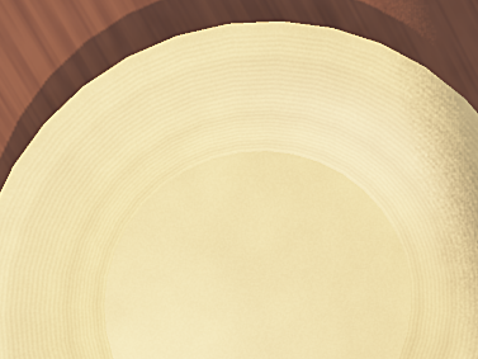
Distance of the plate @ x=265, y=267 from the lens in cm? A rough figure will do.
23 centimeters.

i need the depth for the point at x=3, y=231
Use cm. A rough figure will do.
20 centimeters.

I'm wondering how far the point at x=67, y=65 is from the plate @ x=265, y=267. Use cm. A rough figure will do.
9 centimeters.

